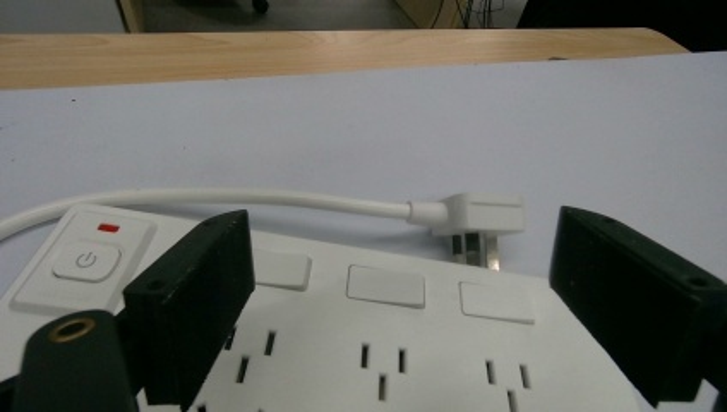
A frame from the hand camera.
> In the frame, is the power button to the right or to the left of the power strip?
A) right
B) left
B
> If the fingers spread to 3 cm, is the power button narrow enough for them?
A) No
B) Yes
B
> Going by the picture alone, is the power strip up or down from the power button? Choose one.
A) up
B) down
B
